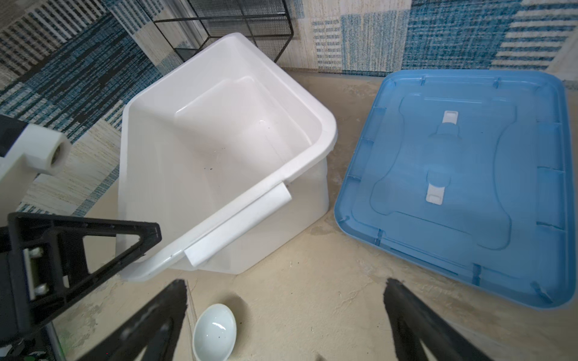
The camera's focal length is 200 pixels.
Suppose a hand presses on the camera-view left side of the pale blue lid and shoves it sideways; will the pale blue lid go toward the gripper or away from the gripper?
away from the gripper

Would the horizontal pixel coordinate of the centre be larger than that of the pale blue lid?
no

